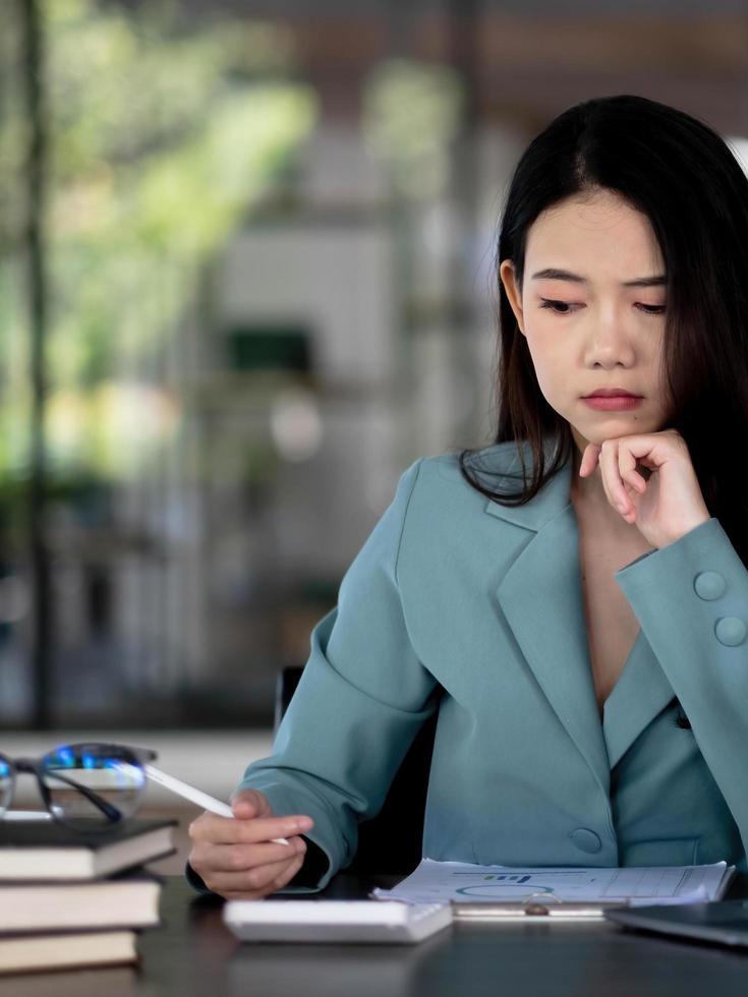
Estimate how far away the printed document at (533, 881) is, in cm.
390.2
